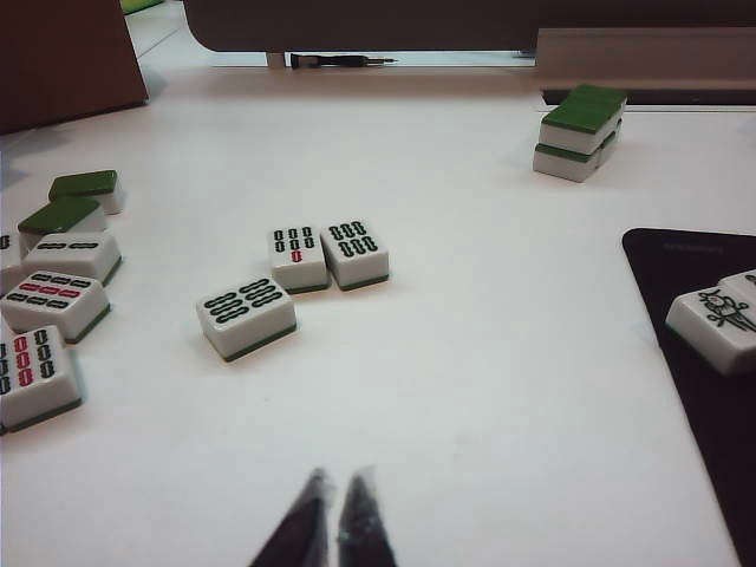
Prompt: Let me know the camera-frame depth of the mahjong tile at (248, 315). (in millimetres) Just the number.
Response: 285

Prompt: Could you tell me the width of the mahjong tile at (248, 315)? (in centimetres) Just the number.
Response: 4.8

